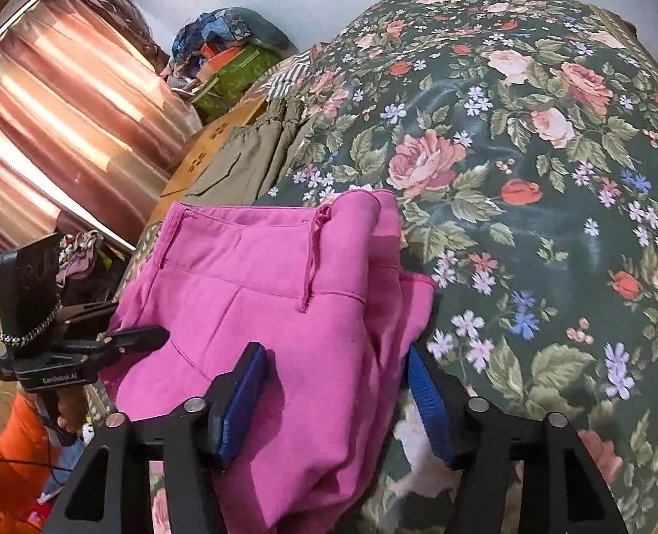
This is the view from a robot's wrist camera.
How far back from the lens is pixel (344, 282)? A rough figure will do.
11 cm
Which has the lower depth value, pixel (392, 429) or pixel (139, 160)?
pixel (392, 429)
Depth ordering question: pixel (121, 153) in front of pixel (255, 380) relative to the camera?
no
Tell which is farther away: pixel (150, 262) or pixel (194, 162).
pixel (194, 162)
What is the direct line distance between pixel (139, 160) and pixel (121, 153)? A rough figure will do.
13 cm
